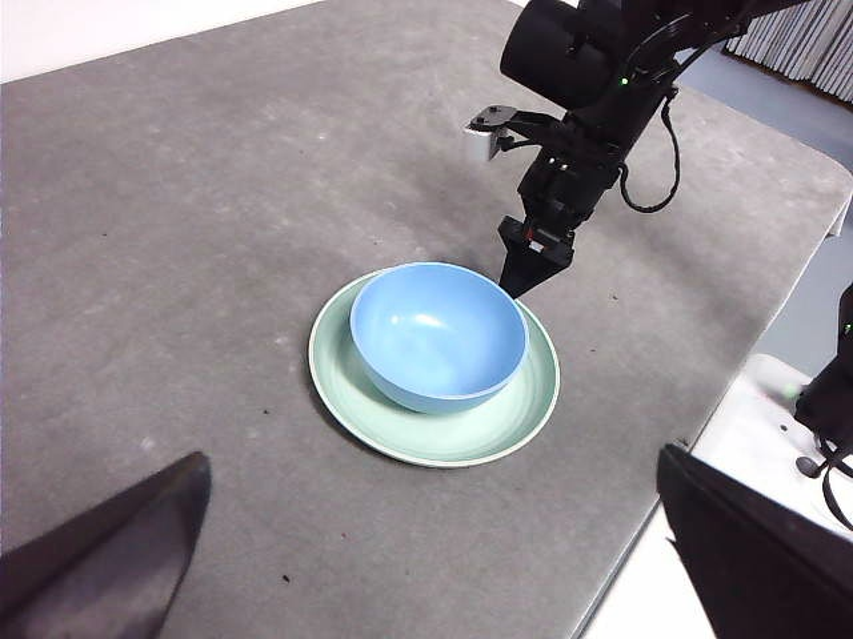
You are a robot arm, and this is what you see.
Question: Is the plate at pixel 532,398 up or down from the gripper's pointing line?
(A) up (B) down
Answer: B

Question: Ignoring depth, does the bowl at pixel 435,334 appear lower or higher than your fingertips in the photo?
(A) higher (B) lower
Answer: A

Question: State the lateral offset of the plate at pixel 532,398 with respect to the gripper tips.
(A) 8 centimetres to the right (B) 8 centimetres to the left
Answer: A

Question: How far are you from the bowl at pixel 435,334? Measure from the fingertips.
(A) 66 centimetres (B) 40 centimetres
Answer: B

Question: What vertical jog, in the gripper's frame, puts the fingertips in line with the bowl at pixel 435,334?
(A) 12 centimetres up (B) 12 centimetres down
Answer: B

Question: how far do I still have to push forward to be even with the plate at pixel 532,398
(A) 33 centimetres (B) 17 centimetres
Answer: A

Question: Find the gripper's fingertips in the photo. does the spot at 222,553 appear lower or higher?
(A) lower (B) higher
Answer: A

